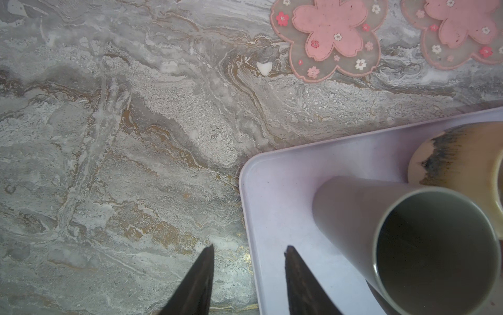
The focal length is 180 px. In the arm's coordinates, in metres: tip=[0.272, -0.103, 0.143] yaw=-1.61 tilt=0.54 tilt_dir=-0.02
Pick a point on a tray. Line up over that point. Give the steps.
Tray: pixel (282, 177)
Spot straight below the gripper: (248, 205)
Offset right in the picture ≈ 0.043 m
Offset up in the picture ≈ 0.032 m
Picture right, in the arm's axes = (cos(yaw), sin(yaw)) = (cos(-1.61), sin(-1.61)) = (-0.039, -0.999)
Picture up, in the arm's axes = (-sin(yaw), cos(yaw)) = (0.999, -0.039)
Move = offset right × picture right + offset up × picture up = 0.043 × (-0.039, -0.999) + 0.032 × (0.999, -0.039) = (0.030, -0.044) m
Target = tip + move = (0.272, -0.103) + (0.030, -0.044) = (0.302, -0.147) m
Length of the move = √(0.030² + (-0.044)²) = 0.053 m
Already lined up (within 0.02 m)? 0.053 ≥ 0.02, so no
